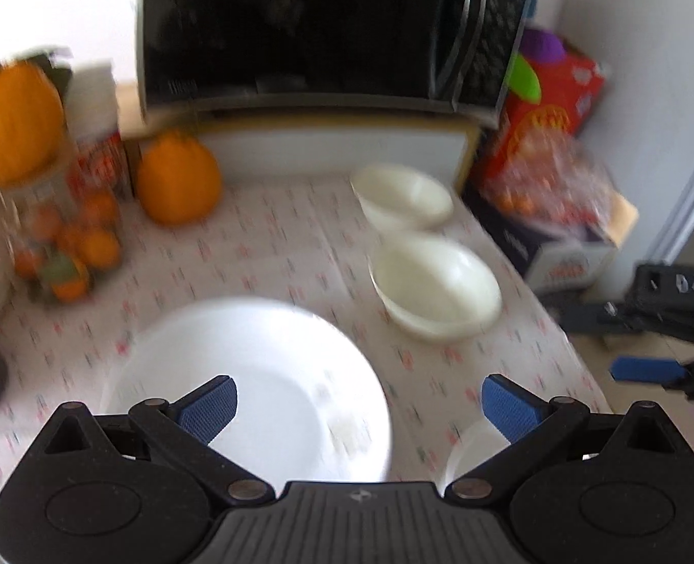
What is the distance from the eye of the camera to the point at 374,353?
0.992 feet

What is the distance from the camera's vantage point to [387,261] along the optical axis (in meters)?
0.34

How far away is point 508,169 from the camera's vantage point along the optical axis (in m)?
0.67

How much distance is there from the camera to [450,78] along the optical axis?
0.41m

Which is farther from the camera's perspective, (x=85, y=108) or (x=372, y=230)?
(x=372, y=230)

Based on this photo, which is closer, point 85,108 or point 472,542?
point 472,542

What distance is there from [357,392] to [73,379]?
8.75 inches

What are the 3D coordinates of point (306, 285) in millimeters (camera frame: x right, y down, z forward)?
(-37, 3, 347)

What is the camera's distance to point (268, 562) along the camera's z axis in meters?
0.04

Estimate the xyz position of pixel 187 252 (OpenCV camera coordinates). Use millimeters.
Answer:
(-158, -30, 354)

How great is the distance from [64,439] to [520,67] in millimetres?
626

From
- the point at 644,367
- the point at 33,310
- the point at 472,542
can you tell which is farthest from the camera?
the point at 33,310

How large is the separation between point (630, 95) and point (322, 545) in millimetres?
881

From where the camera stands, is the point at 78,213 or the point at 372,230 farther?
the point at 372,230

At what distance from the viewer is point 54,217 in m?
0.25

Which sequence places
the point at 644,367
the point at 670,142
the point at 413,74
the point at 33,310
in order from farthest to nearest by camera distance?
1. the point at 670,142
2. the point at 413,74
3. the point at 33,310
4. the point at 644,367

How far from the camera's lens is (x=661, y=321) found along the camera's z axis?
129 mm

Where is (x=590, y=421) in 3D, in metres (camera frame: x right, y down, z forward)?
(0.063, 0.036, 0.079)

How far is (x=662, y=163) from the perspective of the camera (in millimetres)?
523

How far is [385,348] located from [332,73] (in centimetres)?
29.5

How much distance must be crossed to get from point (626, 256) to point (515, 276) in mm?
486

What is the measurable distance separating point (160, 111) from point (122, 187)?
0.325 ft

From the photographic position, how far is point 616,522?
1.59 inches
